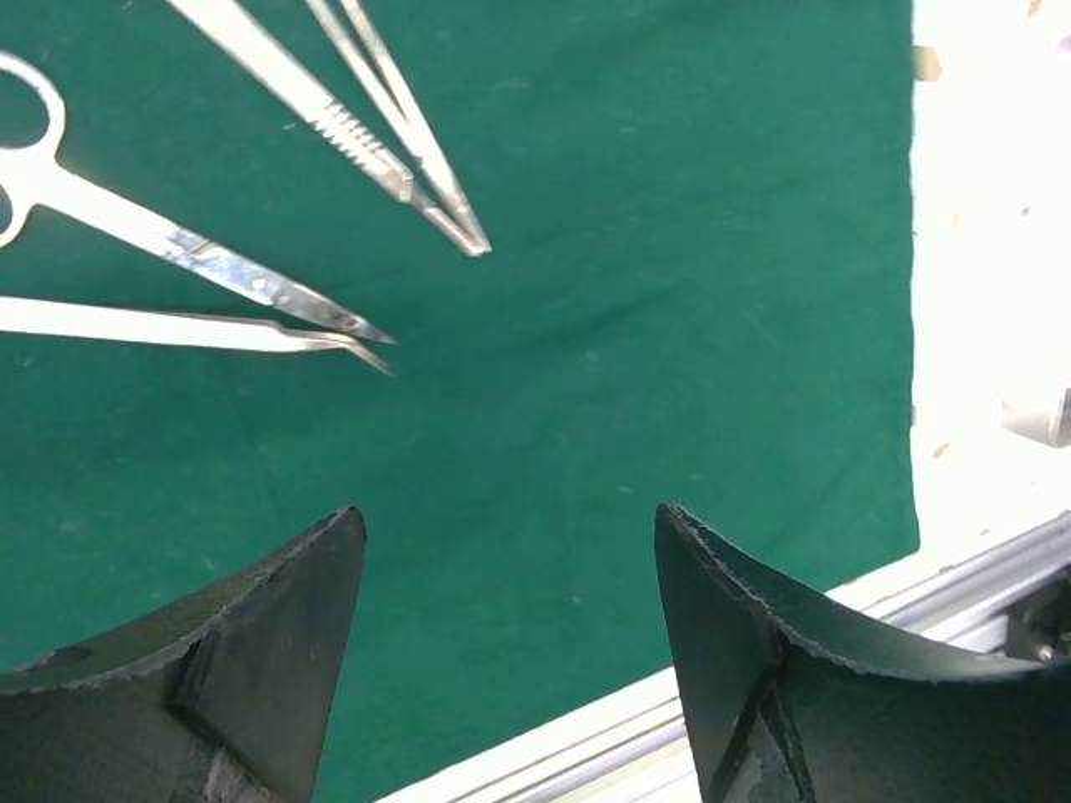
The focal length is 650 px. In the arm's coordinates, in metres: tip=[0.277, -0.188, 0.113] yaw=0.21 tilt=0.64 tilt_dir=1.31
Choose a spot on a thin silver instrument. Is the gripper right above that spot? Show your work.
Thin silver instrument: at (231, 34)
Where the gripper would land: (433, 401)
Gap right in the image ≈ -0.055 m
Gap up in the image ≈ 0.115 m
Image right, in the arm's axes = (cos(yaw), sin(yaw)) = (cos(0.21), sin(0.21)) = (0.978, 0.208)
Image up, in the arm's axes = (-sin(yaw), cos(yaw)) = (-0.208, 0.978)
Move = gap right × image right + gap up × image up = -0.055 × (0.978, 0.208) + 0.115 × (-0.208, 0.978) = (-0.078, 0.101) m
Goal = tip + move = (0.277, -0.188) + (-0.078, 0.101) = (0.199, -0.087) m
Length of the move = √((-0.078)² + 0.101²) = 0.128 m
Lined up (within 0.02 m)? 0.128 ≥ 0.02, so no
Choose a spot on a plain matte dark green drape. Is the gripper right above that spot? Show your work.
Plain matte dark green drape: at (681, 327)
Where the gripper would land: (433, 401)
Gap right in the image ≈ 0.101 m
Gap up in the image ≈ 0.023 m
Image right, in the arm's axes = (cos(yaw), sin(yaw)) = (cos(0.21), sin(0.21)) = (0.978, 0.208)
Image up, in the arm's axes = (-sin(yaw), cos(yaw)) = (-0.208, 0.978)
Move = gap right × image right + gap up × image up = 0.101 × (0.978, 0.208) + 0.023 × (-0.208, 0.978) = (0.094, 0.044) m
Goal = tip + move = (0.277, -0.188) + (0.094, 0.044) = (0.371, -0.144) m
Length of the move = √(0.094² + 0.044²) = 0.104 m
Lined up (within 0.02 m)? 0.104 ≥ 0.02, so no
